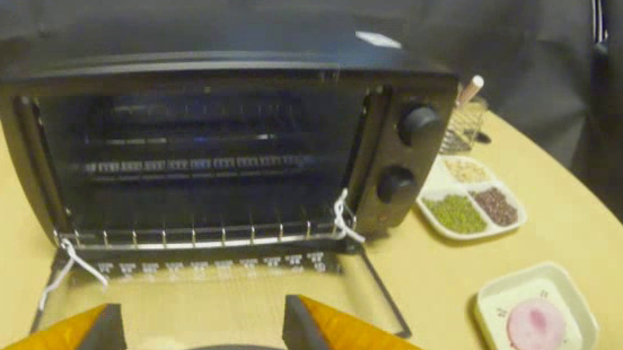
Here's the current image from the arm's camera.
Query: Depth check: is the surface at column 345, row 332 in front of the surface at column 255, row 251 from the camera's point of view?
Result: yes
Query: What's the distance from my viewpoint to the surface at column 210, row 235?
Result: Maybe 11.7 in.
Query: Work out how far the surface at column 220, row 299 is from the camera's viewpoint.
Result: About 11.0 in.
Query: What's the camera depth reading for the surface at column 235, row 309?
Result: Maybe 10.8 in.
Query: Need depth of the surface at column 200, row 247 from the camera.
Result: 11.6 in, roughly.
Query: From where this photo was taken, how far away is the surface at column 263, row 300?
Result: Looks like 11.3 in.
